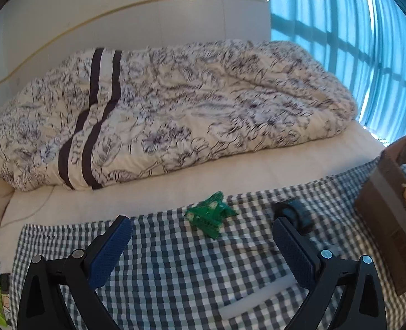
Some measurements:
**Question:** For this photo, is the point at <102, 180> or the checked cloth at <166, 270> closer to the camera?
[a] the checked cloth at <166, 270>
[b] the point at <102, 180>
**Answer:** [a] the checked cloth at <166, 270>

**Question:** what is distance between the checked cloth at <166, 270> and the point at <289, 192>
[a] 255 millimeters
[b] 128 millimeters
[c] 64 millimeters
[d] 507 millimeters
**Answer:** [a] 255 millimeters

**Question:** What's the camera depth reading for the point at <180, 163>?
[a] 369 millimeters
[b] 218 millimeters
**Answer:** [a] 369 millimeters

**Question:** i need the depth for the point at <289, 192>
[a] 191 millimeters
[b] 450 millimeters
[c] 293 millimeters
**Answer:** [c] 293 millimeters

